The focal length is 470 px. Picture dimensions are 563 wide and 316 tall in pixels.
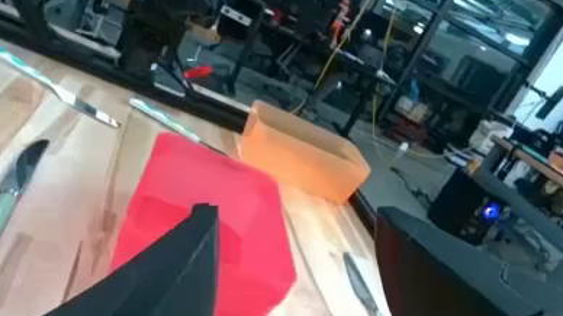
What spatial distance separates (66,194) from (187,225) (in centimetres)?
35.1

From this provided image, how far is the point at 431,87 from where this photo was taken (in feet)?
15.50

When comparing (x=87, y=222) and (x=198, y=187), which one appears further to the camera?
(x=198, y=187)

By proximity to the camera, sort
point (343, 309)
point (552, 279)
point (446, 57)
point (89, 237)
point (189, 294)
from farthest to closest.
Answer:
point (446, 57) > point (552, 279) > point (343, 309) > point (89, 237) > point (189, 294)

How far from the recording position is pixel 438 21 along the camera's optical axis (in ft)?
14.45

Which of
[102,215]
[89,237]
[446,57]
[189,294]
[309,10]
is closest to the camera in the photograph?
[189,294]

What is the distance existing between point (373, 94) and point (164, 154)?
14.238ft

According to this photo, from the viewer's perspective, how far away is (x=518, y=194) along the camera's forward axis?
11.303 feet

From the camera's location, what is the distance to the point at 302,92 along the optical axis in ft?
14.26

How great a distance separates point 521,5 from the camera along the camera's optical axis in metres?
4.59

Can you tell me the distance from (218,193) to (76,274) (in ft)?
0.59

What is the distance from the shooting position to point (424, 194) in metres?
4.19

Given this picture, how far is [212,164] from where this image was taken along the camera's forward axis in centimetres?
47.3

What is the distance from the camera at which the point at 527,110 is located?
455.7 cm

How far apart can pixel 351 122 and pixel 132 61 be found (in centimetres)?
402.3

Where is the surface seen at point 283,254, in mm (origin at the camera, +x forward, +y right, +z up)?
(369, 1, -75)

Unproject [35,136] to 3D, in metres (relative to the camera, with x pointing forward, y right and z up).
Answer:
(0.459, -0.245, 0.021)

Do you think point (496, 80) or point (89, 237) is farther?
point (496, 80)

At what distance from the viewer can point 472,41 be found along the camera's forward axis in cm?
463.4

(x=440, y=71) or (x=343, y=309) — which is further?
(x=440, y=71)

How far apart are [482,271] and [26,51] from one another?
0.71 m

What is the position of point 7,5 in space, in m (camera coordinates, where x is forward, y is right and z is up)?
(0.722, -0.433, 0.242)

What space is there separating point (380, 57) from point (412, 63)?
33.3cm
